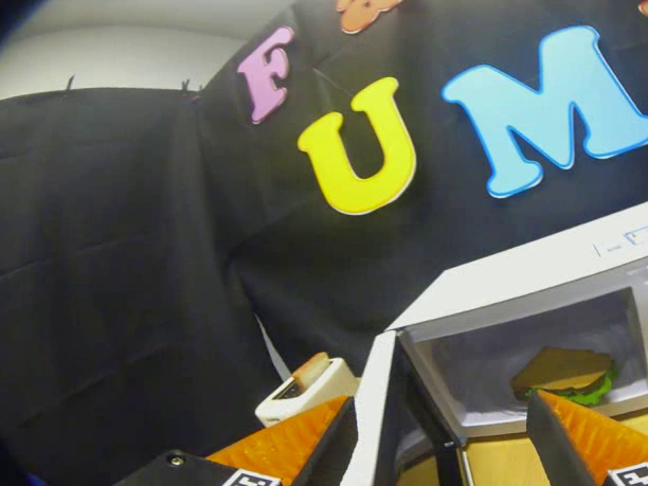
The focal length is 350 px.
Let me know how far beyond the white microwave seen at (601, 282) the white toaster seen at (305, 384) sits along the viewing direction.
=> About 28.4 centimeters
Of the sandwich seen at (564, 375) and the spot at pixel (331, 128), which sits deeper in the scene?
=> The spot at pixel (331, 128)
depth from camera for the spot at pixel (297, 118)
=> About 88.4 centimeters
